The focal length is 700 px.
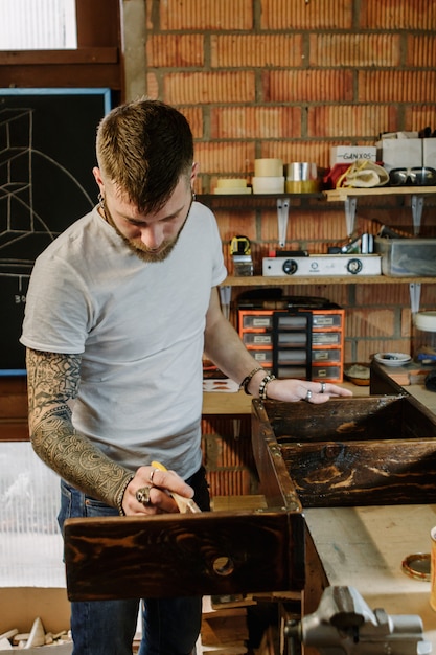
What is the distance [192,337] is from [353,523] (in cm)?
61

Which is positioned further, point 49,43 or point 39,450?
point 49,43

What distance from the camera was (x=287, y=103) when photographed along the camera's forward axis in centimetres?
300

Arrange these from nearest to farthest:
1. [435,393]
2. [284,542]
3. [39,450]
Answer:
[284,542]
[39,450]
[435,393]

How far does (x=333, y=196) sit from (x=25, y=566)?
2142 millimetres

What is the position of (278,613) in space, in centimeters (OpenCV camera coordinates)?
(18, 87, 212)

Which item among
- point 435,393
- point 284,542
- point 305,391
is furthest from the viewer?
point 435,393

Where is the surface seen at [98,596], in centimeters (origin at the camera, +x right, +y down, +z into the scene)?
(-20, 45, 118)

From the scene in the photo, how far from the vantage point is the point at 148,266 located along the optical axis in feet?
5.47

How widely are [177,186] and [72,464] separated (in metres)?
0.61

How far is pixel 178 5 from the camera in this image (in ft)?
9.48

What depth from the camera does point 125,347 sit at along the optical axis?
166 cm

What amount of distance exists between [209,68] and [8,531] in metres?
2.26

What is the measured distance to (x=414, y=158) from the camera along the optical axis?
289 centimetres

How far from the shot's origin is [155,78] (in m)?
2.95

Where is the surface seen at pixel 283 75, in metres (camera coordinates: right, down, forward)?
(0.28, -1.07, 2.97)

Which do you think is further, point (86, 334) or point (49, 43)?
point (49, 43)

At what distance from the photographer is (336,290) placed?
318cm

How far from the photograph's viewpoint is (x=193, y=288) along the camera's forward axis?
178 centimetres

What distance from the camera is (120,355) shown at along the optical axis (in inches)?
65.4

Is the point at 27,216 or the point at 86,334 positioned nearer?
the point at 86,334

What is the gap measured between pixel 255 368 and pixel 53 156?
60.6 inches

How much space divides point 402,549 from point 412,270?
1.72 meters
